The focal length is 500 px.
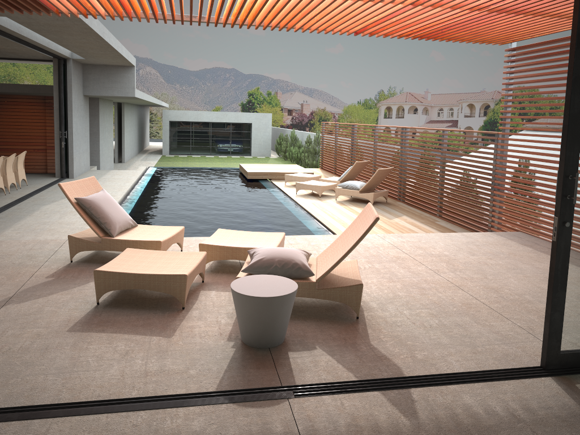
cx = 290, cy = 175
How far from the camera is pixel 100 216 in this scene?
5209 mm

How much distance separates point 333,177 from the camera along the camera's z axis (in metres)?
13.6

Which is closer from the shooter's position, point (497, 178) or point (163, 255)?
point (163, 255)

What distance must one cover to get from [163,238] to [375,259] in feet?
7.73

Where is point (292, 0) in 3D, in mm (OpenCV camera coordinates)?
(28, -1937, 5551)

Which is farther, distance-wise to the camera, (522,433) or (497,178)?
(497,178)

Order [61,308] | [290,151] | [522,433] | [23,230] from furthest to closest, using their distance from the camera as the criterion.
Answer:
[290,151] > [23,230] > [61,308] > [522,433]

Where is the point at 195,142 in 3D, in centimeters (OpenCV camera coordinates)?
(-596, -207, 3144)

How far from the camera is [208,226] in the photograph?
851 centimetres

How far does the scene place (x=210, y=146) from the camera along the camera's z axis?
31.6 metres

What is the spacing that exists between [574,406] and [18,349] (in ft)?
11.2

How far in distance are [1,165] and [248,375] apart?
9685mm

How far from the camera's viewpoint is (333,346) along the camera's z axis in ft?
11.4

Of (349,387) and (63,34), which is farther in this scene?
(63,34)

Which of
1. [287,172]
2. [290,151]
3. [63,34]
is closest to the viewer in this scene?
[63,34]

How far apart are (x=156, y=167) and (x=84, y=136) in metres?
2.85

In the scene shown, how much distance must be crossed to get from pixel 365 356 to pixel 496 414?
898 millimetres

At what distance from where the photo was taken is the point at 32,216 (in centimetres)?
881

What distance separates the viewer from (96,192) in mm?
5649

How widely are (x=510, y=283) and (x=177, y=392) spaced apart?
140 inches

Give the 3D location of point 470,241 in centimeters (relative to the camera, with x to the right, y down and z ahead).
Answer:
(242, 88, 671)

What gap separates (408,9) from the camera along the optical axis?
5470 mm

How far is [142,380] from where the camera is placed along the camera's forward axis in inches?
116
